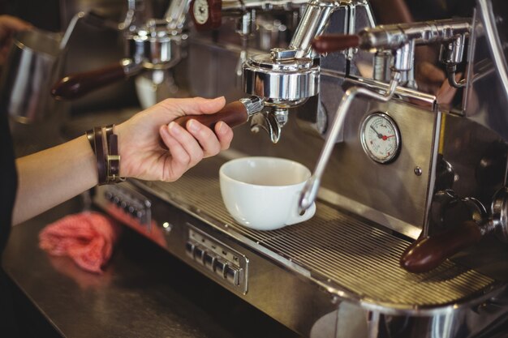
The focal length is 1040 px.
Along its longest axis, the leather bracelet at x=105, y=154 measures 0.07m.
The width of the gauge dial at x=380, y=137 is 0.06m.
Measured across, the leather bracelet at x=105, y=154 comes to 0.03m.
